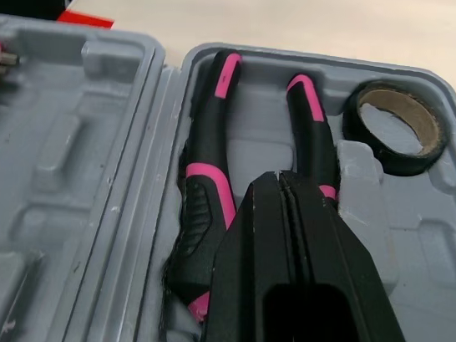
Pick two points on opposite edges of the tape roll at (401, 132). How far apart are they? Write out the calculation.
Real span ≈ 4.2 cm
Edge pixels: (353, 92), (434, 161)
Span in the image = √((434 - 353)² + (161 - 92)²) = 106 px
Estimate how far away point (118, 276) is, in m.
0.083
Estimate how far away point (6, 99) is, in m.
0.129
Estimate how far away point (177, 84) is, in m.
0.122
